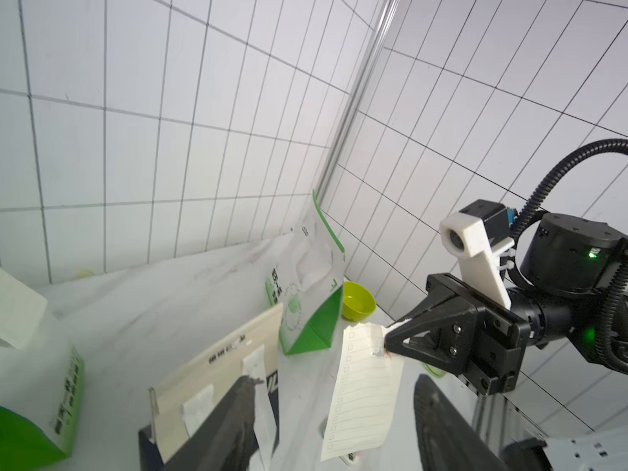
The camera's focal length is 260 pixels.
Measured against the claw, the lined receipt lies right.
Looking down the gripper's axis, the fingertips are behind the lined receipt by 0.09 m.
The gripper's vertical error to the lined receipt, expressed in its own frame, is 0.15 m down.
